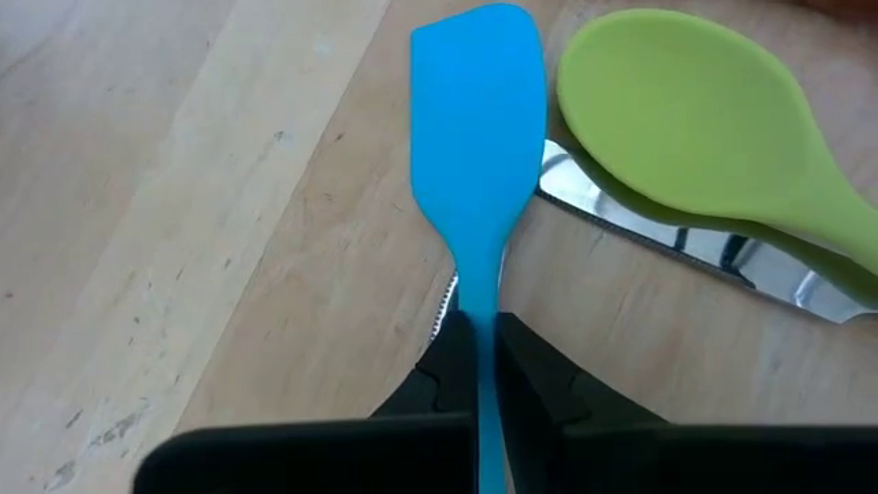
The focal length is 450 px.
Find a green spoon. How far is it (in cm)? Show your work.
Pixel: (683, 103)
Endpoints: (703, 214), (757, 46)
Size in pixels = √((757 - 703)² + (214 - 46)²) = 176 px
Physical size ≈ 3.8 cm
Distance from the camera = focal length × physical size / size in pixels = 450 × 3.8 / 176 = 9.7 cm
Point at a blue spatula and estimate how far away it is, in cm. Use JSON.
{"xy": [476, 54], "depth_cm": 10.7}
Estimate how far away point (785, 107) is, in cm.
9.2
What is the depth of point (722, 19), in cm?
10.2
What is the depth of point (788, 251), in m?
0.096
